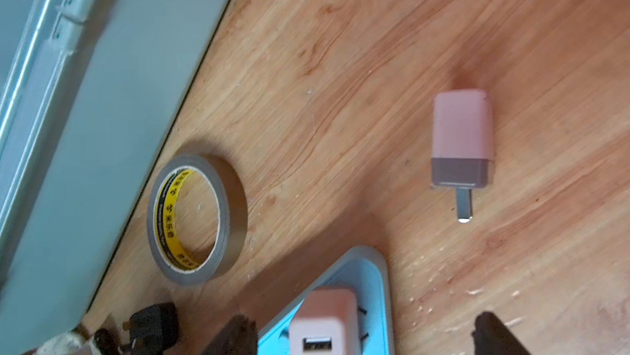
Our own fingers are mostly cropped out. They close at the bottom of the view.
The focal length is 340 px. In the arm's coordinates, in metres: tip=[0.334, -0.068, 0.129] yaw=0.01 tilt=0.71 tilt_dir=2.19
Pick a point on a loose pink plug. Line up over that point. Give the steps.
Loose pink plug: pixel (462, 137)
Where the gripper would land: (451, 251)
Offset right in the image ≈ 0.015 m
Offset up in the image ≈ 0.058 m
Image right, in the arm's axes = (cos(yaw), sin(yaw)) = (cos(0.01), sin(0.01)) = (1.000, 0.010)
Image up, in the arm's axes = (-sin(yaw), cos(yaw)) = (-0.010, 1.000)
Move = offset right · image right + offset up · image up = 0.015 · (1.000, 0.010) + 0.058 · (-0.010, 1.000) = (0.014, 0.058) m
Goal = tip + move = (0.334, -0.068) + (0.014, 0.058) = (0.348, -0.010) m
Distance to move = √(0.014² + 0.058²) = 0.060 m
Lined up before moving (within 0.02 m)? 0.060 ≥ 0.02, so no
